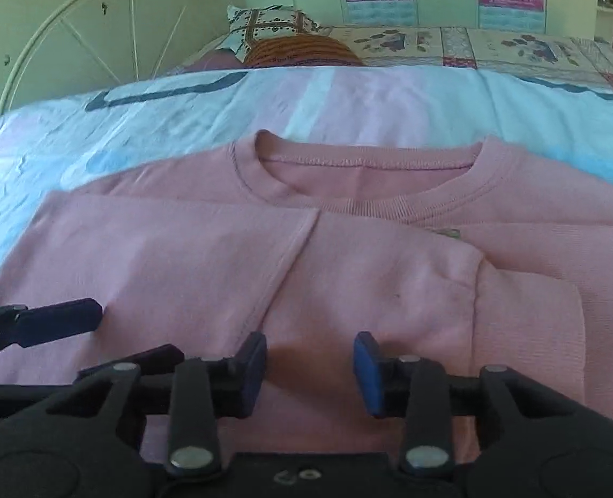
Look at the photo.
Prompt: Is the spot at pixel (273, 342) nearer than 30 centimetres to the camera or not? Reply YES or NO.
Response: YES

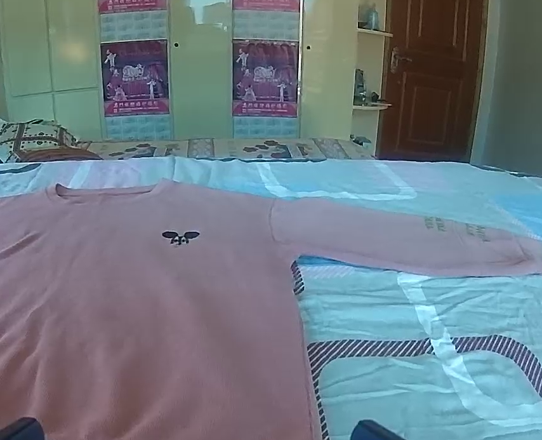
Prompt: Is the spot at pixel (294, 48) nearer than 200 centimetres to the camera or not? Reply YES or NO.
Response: NO

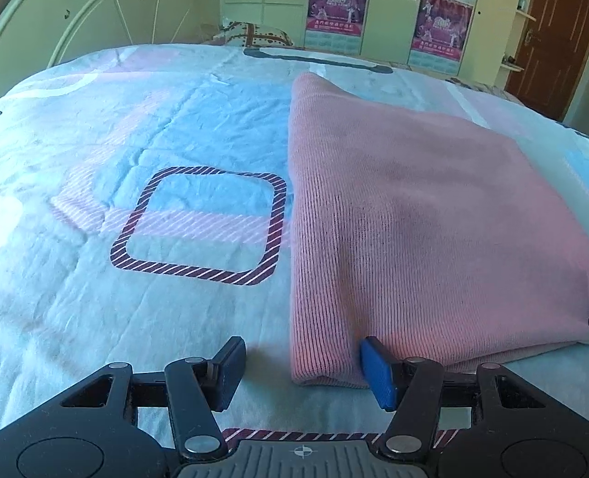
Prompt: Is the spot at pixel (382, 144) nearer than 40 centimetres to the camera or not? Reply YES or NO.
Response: YES

